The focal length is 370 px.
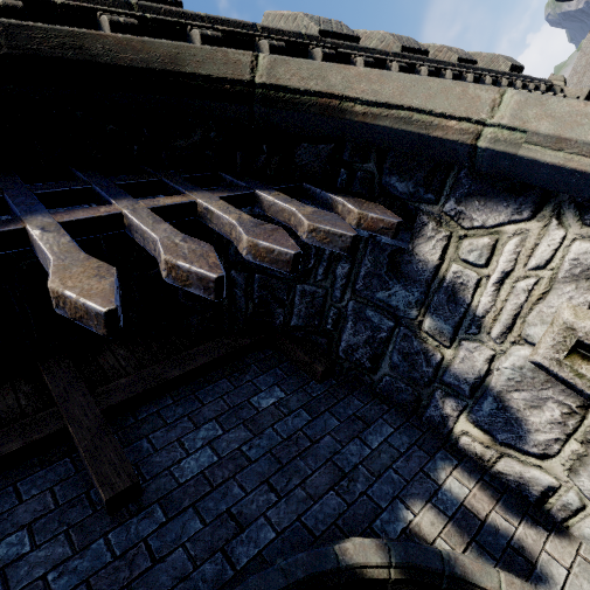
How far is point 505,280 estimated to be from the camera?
9.06ft

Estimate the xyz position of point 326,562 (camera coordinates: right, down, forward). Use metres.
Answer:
(0.19, 1.63, 2.26)

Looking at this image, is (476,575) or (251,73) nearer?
(476,575)

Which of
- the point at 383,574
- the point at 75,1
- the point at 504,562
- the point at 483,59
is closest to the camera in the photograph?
the point at 383,574

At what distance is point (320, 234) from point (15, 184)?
1952 millimetres

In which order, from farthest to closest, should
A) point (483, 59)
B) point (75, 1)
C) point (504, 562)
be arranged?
point (483, 59) > point (75, 1) > point (504, 562)

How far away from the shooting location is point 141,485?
2.74 metres

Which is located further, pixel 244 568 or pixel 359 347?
pixel 359 347

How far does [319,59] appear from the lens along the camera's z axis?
18.1ft

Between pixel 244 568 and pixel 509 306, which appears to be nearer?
pixel 244 568

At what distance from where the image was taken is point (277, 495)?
2828 mm

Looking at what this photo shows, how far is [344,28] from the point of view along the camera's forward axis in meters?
8.31

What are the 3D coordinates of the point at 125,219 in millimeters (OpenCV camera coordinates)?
(-1010, -450, 2191)

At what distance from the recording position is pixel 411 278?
10.6ft

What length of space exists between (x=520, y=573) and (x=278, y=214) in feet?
9.96

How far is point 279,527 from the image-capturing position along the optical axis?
2.64 meters

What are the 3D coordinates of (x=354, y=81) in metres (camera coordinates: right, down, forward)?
(0.41, -1.49, 2.66)

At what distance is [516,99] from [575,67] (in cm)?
4931

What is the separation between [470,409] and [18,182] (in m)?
3.80

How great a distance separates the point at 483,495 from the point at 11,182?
415 centimetres

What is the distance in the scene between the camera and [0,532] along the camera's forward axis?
2.34m

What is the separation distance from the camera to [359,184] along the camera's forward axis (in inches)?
121

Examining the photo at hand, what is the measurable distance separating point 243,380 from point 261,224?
202cm
